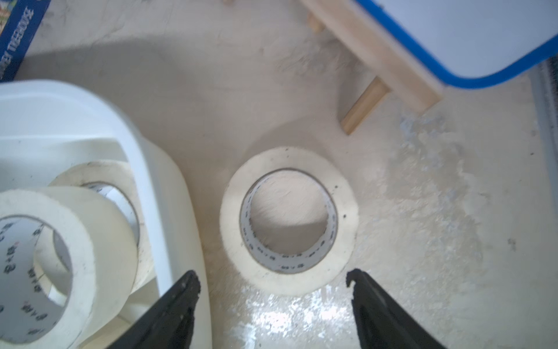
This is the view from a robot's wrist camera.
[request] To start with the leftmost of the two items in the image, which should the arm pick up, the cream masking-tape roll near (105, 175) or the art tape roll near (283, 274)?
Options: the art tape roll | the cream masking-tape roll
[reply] the cream masking-tape roll
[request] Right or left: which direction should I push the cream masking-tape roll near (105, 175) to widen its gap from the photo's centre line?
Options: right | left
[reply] left
